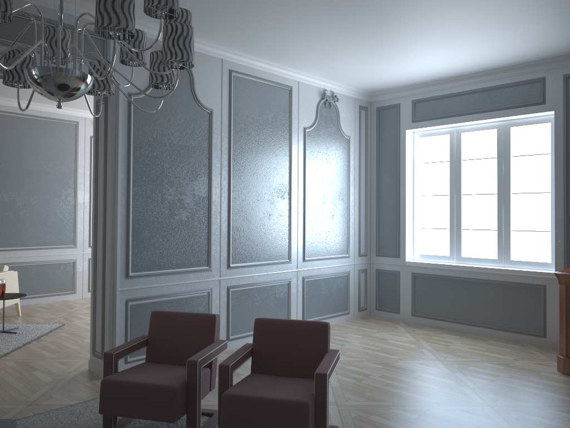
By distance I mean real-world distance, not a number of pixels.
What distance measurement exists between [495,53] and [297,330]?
10.8 ft

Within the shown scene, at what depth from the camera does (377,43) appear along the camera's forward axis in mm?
4324

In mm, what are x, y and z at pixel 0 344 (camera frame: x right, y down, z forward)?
(-2662, 1301, 4615)

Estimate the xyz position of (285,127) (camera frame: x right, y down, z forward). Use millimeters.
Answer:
(3, -804, 5089)

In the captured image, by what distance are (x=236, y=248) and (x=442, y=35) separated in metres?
2.58

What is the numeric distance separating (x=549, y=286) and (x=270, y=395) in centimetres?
348

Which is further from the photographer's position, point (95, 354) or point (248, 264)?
point (248, 264)

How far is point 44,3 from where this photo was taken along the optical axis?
3.39 metres

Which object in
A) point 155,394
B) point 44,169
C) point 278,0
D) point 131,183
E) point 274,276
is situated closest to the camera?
point 155,394

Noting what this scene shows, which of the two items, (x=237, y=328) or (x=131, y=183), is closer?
(x=131, y=183)

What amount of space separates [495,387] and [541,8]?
2.76m

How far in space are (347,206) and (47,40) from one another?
4.15 meters

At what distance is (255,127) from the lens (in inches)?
188

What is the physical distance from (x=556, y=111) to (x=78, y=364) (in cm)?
487

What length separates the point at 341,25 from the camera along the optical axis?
3909 millimetres

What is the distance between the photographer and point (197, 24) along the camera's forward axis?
3.92 meters

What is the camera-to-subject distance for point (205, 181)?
14.3 ft

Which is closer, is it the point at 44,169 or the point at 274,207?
the point at 274,207

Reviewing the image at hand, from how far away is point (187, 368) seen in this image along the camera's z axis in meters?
2.63

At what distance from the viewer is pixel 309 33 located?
13.4ft

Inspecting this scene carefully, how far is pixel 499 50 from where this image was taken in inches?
176

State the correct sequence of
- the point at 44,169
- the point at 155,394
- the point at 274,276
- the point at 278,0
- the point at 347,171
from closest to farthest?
the point at 155,394 → the point at 278,0 → the point at 274,276 → the point at 347,171 → the point at 44,169

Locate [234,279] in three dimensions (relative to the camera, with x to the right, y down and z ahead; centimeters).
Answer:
(-47, 69, 459)
